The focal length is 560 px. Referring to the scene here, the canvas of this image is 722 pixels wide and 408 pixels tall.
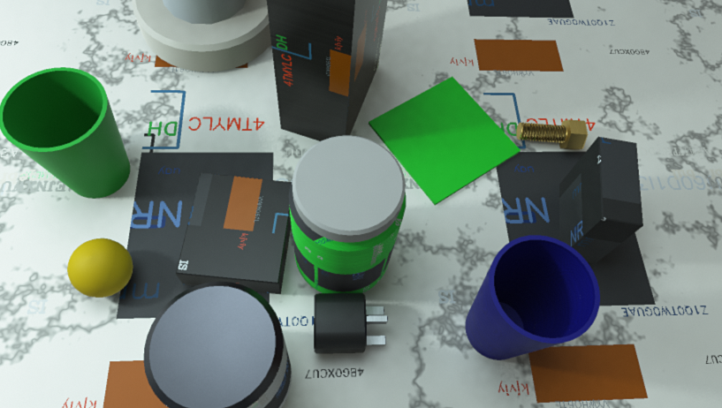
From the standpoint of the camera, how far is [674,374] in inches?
16.43

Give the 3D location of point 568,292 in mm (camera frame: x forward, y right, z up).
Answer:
(360, 135, -58)

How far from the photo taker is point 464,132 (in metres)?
0.498

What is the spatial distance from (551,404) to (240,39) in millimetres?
390

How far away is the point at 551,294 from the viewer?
1.246 feet

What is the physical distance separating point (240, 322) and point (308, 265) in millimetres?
89

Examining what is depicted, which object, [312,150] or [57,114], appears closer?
[312,150]

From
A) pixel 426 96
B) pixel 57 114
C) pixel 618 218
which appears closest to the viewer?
pixel 618 218

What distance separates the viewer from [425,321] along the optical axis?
0.423 metres

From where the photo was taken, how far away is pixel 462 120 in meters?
0.504

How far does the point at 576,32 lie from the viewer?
568 mm

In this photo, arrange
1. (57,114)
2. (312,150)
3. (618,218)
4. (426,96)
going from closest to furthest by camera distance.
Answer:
(312,150) < (618,218) < (57,114) < (426,96)

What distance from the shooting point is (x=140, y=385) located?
1.277ft

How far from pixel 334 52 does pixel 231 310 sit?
187 mm

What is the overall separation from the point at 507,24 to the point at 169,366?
45.9 centimetres

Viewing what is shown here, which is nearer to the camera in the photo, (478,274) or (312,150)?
(312,150)

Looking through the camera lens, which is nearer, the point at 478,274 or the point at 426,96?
the point at 478,274

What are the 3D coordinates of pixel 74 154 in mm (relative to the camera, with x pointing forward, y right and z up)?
(380, -195, 33)

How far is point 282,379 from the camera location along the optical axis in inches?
12.87

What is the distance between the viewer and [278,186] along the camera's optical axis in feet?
1.429

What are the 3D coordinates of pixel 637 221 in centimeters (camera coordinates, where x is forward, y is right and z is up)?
(38.5, 19.3, -1.2)

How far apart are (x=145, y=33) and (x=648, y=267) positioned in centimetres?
47.5

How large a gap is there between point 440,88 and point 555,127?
109mm
